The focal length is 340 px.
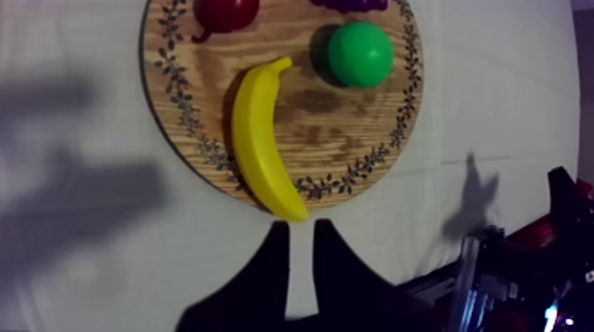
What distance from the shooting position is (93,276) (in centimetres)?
26.3

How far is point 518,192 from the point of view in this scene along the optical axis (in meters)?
0.585

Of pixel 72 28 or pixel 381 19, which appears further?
pixel 381 19

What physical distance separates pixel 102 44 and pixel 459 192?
0.502 meters

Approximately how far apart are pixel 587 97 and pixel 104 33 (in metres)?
1.341

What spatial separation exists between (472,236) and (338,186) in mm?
288

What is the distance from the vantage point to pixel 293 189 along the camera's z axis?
30.7cm

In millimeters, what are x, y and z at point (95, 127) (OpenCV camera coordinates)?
(-176, -36, 260)

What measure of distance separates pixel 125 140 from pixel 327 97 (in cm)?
20.7

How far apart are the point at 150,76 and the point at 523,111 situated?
669 mm

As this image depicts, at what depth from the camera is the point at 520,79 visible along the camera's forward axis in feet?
1.880

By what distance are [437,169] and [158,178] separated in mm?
359

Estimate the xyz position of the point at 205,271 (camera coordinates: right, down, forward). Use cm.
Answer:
(-8.8, 10.0, 31.3)

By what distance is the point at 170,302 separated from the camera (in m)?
0.298

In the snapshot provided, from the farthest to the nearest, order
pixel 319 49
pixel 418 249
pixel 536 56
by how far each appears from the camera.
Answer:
pixel 536 56
pixel 418 249
pixel 319 49

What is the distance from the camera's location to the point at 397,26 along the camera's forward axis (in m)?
0.384

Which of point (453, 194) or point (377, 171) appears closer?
point (377, 171)

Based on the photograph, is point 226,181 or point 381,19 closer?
point 226,181

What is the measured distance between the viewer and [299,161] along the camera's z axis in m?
0.341

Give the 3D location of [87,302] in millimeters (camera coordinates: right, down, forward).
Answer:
(-197, 126, 260)

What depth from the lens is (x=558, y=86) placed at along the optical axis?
0.694m

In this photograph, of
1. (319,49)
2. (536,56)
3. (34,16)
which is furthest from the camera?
(536,56)

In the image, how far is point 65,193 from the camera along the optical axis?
0.250 meters
